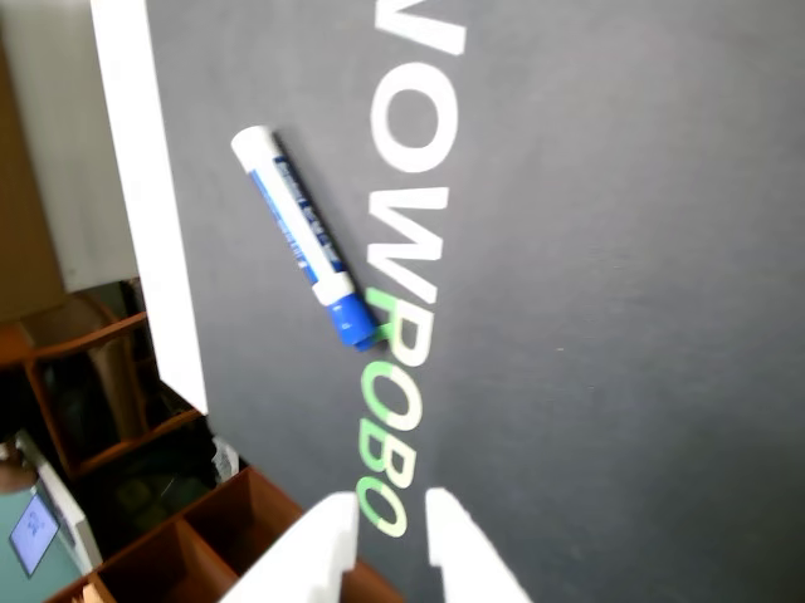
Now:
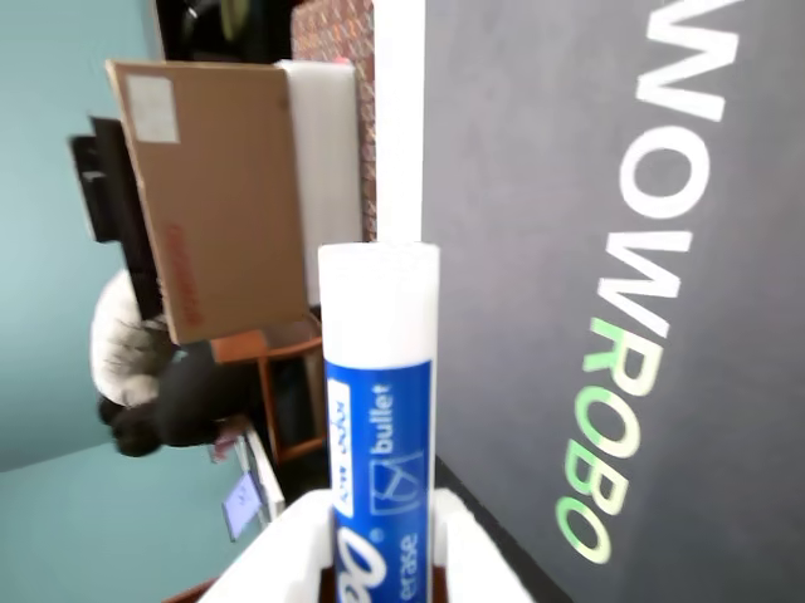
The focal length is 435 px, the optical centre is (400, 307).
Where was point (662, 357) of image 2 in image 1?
[433, 323]
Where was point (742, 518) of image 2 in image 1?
[515, 475]
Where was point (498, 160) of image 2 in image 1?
[246, 100]
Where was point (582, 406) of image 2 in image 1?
[368, 383]
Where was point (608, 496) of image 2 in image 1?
[399, 470]
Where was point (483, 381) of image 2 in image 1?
[270, 366]
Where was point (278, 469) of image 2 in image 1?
[74, 486]
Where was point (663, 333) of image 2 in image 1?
[432, 298]
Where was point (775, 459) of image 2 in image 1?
[536, 416]
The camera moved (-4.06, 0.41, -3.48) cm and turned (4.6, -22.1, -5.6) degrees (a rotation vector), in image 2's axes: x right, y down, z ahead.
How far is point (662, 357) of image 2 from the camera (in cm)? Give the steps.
In image 1: (433, 323)
Lens distortion: small
Corrected for the turn = (433, 323) rotated by (-4.6, 22.1, 5.6) degrees = (613, 375)
Disparity in x = 613 − 662 = -49 px
Pixels from centre = 613 − 400 = 213 px
Depth = (focal length × move right − pixels from centre × move ahead) ÷ disparity = (435 × (-4.06) − 213 × (-3.48)) ÷ (-49) = (-1766.1 − (-741.24)) ÷ (-49) = -1024.86 ÷ (-49) = 20.9 cm
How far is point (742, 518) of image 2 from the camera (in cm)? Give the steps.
In image 1: (515, 475)
Lens distortion: small
Corrected for the turn = (515, 475) rotated by (-4.6, 22.1, 5.6) degrees = (711, 579)
Disparity in y = 579 − 518 = 61 px
Pixels from centre = 579 − 307 = 272 px
Depth = (focal length × move down − pixels from centre × move ahead) ÷ disparity = (435 × 0.41 − 272 × (-3.48)) ÷ 61 = (178.35 − (-946.56)) ÷ 61 = 1124.91 ÷ 61 = 18.4 cm
